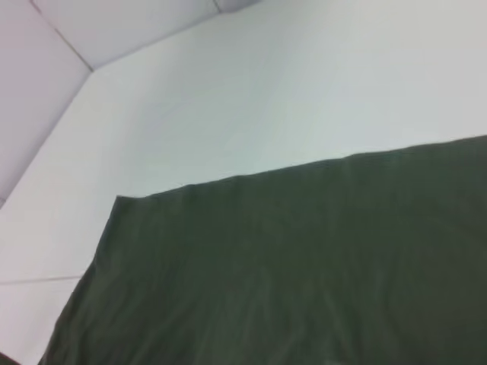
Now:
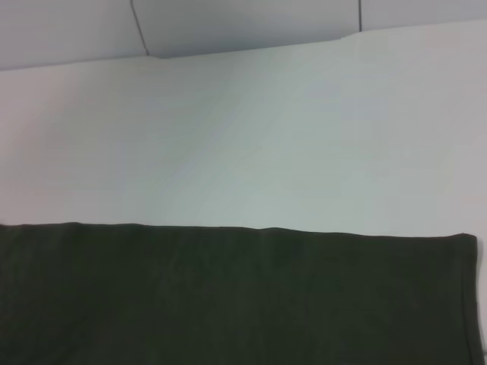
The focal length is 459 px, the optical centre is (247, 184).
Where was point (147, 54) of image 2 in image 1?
[219, 12]
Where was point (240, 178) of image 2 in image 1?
[319, 114]
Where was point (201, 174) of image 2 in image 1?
[284, 118]
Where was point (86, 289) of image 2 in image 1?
[209, 236]
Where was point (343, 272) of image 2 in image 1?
[424, 181]
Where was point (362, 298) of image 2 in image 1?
[444, 201]
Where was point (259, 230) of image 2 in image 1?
[343, 158]
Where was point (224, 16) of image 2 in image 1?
out of view
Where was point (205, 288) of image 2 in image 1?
[302, 218]
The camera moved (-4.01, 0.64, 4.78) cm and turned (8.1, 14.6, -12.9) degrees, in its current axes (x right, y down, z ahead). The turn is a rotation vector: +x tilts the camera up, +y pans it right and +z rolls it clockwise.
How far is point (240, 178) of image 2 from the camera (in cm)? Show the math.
In image 1: (319, 114)
Lens distortion: small
Corrected for the turn = (319, 114) rotated by (-8.1, -14.6, 12.9) degrees = (208, 184)
Shift in x = 208 - 240 = -32 px
Pixels from centre = 208 - 247 = -39 px
Depth = (focal length * move right - pixels from centre * move ahead) / shift = (459 * (-4.01) - (-39) * 4.78) / (-32) = (-1840.59 - (-186.42)) / (-32) = -1654.17 / (-32) = 51.7 cm
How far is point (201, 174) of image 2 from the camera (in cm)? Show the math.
In image 1: (284, 118)
Lens distortion: small
Corrected for the turn = (284, 118) rotated by (-8.1, -14.6, 12.9) degrees = (174, 180)
Shift in x = 174 - 201 = -27 px
Pixels from centre = 174 - 247 = -73 px
Depth = (focal length * move right - pixels from centre * move ahead) / shift = (459 * (-4.01) - (-73) * 4.78) / (-27) = (-1840.59 - (-348.94)) / (-27) = -1491.65 / (-27) = 55.2 cm
